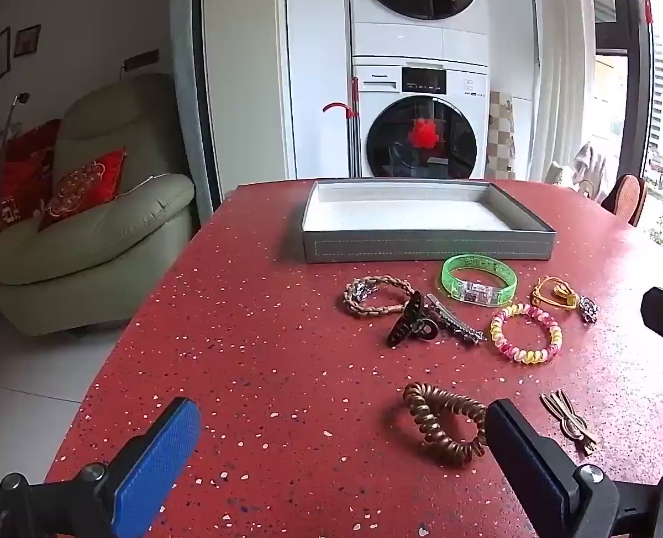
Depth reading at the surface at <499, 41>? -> That's 125.0 cm.
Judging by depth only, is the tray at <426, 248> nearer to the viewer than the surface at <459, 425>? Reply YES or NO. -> NO
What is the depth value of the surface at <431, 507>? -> I'd estimate 13.3 cm.
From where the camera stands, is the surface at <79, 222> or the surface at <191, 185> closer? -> The surface at <79, 222> is closer.
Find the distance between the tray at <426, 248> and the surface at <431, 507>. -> It comes to 25.9 cm.
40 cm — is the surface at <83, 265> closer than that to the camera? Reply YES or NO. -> NO
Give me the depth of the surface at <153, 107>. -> It's 131.8 cm away.
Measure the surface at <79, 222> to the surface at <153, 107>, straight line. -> About 72.7 cm apart.
